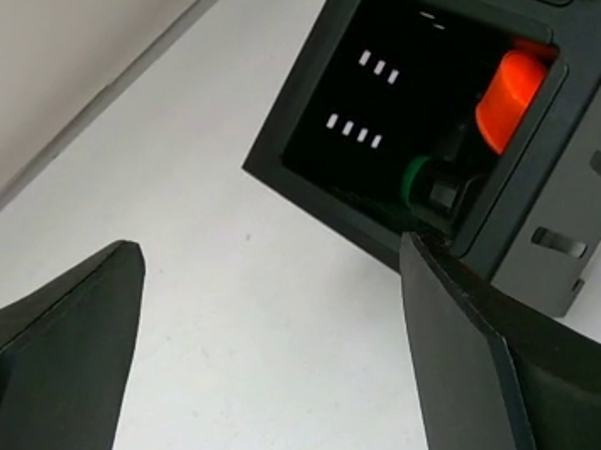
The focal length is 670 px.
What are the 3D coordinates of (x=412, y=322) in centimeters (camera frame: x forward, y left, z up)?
(14.2, -2.3, -2.0)

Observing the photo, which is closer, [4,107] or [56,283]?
[56,283]

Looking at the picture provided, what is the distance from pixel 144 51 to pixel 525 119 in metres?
0.364

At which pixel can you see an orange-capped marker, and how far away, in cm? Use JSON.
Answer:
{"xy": [512, 97], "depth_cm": 22.4}

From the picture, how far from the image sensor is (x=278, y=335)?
0.399 m

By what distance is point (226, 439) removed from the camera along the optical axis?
41.1cm

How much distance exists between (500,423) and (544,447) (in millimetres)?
14

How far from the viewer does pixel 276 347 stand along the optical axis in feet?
1.310

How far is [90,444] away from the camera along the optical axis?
0.375ft

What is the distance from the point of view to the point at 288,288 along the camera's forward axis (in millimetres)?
399

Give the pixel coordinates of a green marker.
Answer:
(413, 166)

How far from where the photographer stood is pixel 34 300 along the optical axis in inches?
4.21

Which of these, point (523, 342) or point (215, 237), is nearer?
point (523, 342)

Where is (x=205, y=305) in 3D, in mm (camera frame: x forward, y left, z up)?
(432, 61, -51)

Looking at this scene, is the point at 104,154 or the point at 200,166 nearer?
the point at 200,166

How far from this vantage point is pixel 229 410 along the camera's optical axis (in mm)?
413

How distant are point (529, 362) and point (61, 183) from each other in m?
0.502

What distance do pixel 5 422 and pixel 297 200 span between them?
16.9 cm

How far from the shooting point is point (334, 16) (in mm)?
243
